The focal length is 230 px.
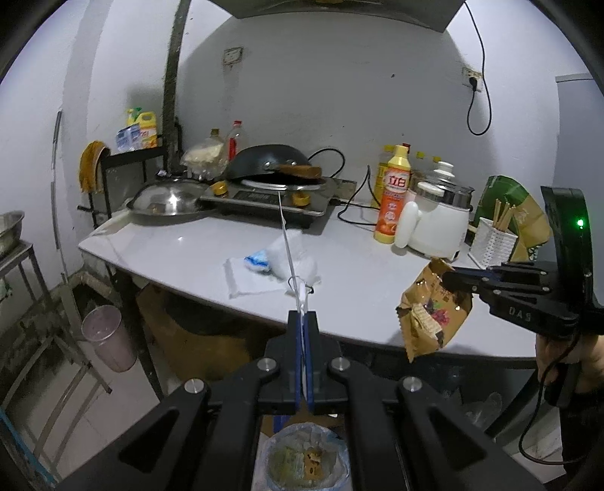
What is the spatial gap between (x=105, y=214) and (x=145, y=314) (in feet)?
1.47

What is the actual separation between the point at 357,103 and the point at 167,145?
850 mm

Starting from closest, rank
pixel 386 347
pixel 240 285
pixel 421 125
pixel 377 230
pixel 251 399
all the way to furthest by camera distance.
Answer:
pixel 251 399 < pixel 386 347 < pixel 240 285 < pixel 377 230 < pixel 421 125

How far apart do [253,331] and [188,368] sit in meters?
0.42

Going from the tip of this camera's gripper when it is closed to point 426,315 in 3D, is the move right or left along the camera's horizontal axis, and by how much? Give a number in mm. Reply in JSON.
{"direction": "right", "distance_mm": 106}

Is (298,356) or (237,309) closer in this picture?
(298,356)

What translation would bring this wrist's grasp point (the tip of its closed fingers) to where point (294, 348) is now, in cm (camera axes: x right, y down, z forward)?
(-0.2, 0.4, -3.5)

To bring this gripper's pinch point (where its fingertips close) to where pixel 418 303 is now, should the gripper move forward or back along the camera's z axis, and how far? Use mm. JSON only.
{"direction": "forward", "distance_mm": 51}

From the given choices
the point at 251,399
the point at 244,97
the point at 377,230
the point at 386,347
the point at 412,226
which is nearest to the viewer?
the point at 251,399

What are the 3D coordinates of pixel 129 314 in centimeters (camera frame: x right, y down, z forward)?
(-44.9, 15.0, 48.5)

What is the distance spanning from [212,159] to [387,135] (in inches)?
25.25

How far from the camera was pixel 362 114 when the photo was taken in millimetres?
723

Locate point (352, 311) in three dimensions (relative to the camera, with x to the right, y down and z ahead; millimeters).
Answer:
(78, 76, 322)

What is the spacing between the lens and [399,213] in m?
0.49

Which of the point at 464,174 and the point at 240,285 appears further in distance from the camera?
the point at 464,174

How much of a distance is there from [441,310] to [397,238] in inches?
12.55

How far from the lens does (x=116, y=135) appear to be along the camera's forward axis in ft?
2.08

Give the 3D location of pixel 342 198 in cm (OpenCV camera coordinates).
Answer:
(17.3, -23.1, 87.3)

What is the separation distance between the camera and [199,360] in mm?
683

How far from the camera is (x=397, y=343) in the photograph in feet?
0.89

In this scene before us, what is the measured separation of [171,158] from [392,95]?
1.00 metres

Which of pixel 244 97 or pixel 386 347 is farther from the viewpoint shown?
pixel 244 97

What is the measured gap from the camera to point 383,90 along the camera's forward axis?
2.141 feet

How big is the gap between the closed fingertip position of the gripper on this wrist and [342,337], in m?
0.17

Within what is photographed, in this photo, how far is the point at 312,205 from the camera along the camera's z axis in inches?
20.34

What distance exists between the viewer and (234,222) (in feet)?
1.90

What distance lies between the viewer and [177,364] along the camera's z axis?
30.48 inches
